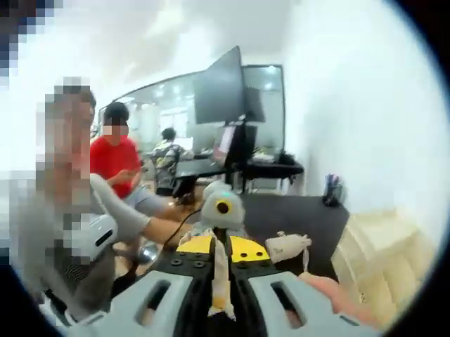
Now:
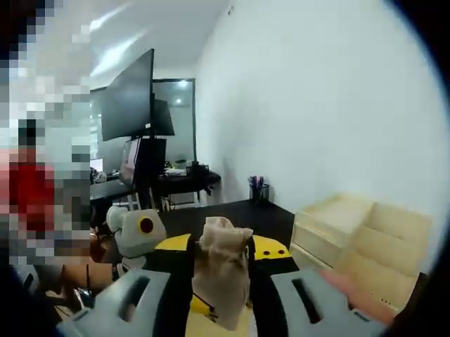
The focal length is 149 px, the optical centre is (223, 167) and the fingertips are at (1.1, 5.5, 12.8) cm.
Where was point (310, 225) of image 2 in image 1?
[356, 233]
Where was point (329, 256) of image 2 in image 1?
[358, 269]
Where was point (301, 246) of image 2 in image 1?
[344, 251]
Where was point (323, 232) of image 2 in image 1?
[363, 244]
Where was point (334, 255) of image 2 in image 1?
[361, 269]
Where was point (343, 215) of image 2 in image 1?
[385, 233]
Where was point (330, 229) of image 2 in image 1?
[367, 243]
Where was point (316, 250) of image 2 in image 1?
[353, 258]
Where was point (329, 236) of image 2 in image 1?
[365, 248]
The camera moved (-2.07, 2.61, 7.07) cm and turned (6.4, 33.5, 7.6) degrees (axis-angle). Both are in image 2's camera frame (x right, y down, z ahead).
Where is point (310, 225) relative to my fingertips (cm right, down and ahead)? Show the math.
Same point in image 1: (356, 233)
Lens distortion: too large to triangulate
Depth by eye ≈ 23.9 cm
Right of the camera ≈ 17.0 cm
Down from the camera ≈ 11.3 cm
Offset = (right, down, depth) − fingertips = (17.0, 11.3, 23.9) − (1.1, 5.5, 12.8) = (15.9, 5.8, 11.1) cm
Between the fingers? no
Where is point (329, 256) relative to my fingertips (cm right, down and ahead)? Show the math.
Same point in image 1: (358, 269)
Lens distortion: too large to triangulate
Depth by eye ≈ 18.3 cm
Right of the camera ≈ 19.5 cm
Down from the camera ≈ 16.4 cm
Offset = (right, down, depth) − fingertips = (19.5, 16.4, 18.3) − (1.1, 5.5, 12.8) = (18.4, 10.9, 5.5) cm
Between the fingers? no
